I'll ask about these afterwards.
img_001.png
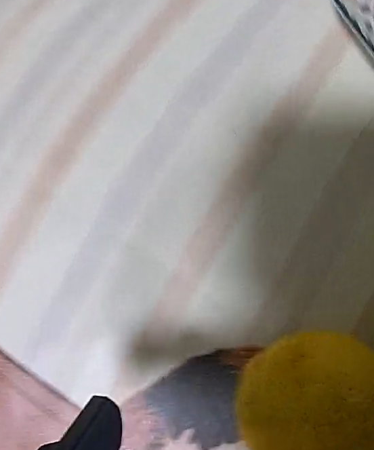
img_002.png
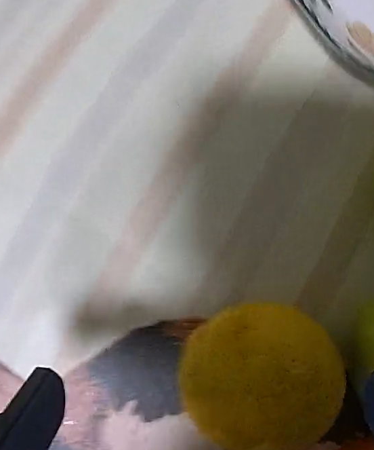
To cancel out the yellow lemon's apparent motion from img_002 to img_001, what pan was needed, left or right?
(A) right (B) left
A

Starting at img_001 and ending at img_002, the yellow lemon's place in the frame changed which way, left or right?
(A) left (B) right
A

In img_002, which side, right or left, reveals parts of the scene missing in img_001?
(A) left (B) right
B

